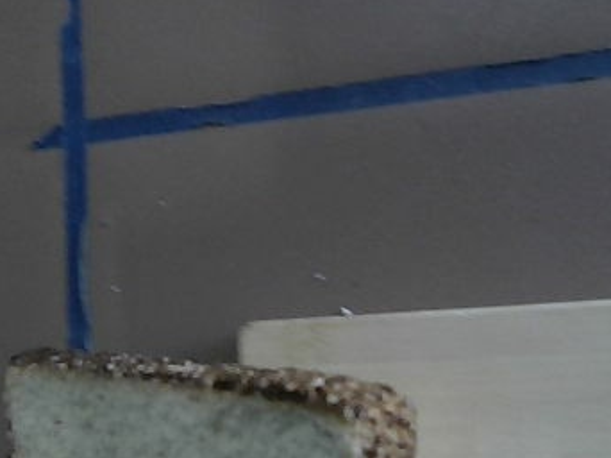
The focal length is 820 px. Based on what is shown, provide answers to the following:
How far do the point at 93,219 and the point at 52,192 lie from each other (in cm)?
2.2

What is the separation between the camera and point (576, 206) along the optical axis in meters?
0.289

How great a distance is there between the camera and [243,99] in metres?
0.322

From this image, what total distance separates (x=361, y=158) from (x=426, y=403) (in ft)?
0.304

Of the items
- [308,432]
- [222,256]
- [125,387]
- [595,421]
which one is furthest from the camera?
[222,256]

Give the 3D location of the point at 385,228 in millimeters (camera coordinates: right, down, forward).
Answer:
(29, 0, 302)

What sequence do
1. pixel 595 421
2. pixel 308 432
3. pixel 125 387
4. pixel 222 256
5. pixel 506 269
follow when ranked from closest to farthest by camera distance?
pixel 308 432 < pixel 125 387 < pixel 595 421 < pixel 506 269 < pixel 222 256

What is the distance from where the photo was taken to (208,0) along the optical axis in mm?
331

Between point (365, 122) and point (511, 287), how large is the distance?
0.080 m

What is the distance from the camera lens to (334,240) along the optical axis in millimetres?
305

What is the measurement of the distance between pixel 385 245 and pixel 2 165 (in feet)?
0.537

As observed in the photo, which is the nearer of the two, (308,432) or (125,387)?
(308,432)

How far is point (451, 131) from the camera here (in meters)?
0.303

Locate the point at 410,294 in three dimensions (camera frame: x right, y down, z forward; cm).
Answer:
(3.7, 2.3, 29.6)

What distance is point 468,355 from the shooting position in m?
0.274

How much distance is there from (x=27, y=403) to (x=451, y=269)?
16.7 cm

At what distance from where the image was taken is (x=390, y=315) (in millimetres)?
283

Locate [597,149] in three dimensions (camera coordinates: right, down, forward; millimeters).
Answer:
(100, -27, 291)

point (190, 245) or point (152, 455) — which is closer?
point (152, 455)

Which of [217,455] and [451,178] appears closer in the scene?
[217,455]

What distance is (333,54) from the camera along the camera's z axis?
317mm

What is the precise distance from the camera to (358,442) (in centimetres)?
13.4

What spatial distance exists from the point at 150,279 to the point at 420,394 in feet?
0.373
